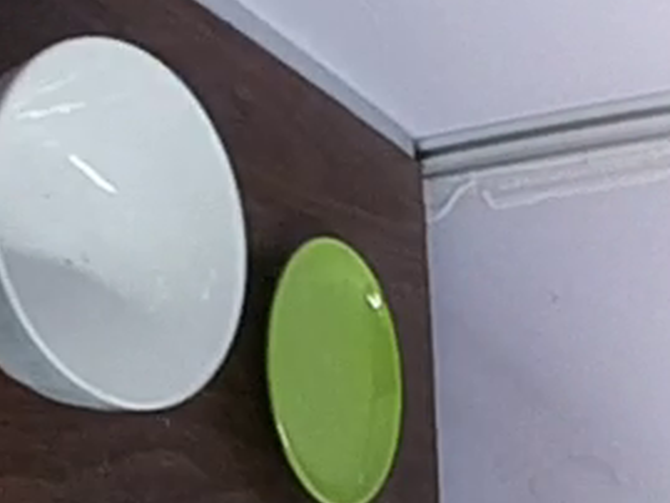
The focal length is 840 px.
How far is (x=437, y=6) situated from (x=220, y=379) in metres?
0.27

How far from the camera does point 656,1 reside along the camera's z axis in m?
0.50

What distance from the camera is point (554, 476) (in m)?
0.64

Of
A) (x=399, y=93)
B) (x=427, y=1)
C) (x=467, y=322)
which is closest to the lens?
(x=427, y=1)

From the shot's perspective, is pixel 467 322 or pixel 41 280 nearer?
pixel 41 280

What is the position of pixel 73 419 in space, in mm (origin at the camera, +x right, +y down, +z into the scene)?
(-99, 63, 302)

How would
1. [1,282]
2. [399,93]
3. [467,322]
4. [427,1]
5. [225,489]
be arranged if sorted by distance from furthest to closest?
[467,322] → [399,93] → [427,1] → [225,489] → [1,282]

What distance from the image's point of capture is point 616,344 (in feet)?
2.09

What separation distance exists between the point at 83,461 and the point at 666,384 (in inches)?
18.60

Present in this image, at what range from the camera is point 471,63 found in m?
0.58

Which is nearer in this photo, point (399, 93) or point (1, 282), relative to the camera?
point (1, 282)

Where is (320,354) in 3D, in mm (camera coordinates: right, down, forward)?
(-8, 58, 469)

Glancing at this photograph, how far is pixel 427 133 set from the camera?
2.277ft

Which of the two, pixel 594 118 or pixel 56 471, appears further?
pixel 594 118

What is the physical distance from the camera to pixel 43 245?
28.8 cm

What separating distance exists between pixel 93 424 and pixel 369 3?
0.31m

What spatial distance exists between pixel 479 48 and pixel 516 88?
0.245 feet

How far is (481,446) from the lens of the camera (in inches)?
26.31

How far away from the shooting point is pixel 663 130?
0.64m

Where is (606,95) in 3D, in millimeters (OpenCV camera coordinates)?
(214, -126, 635)

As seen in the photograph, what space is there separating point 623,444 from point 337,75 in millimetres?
355

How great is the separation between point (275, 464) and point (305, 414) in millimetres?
37

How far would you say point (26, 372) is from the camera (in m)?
0.23
